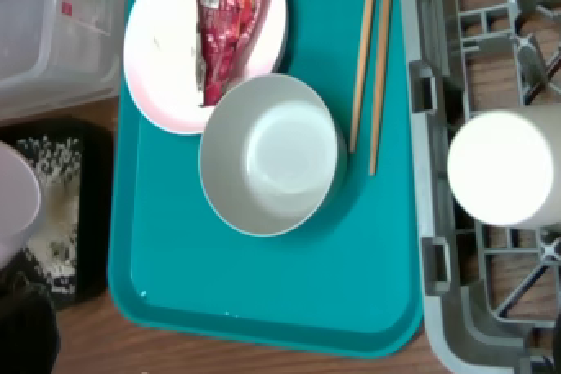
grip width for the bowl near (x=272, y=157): 114 millimeters
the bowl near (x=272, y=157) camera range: 437 millimeters
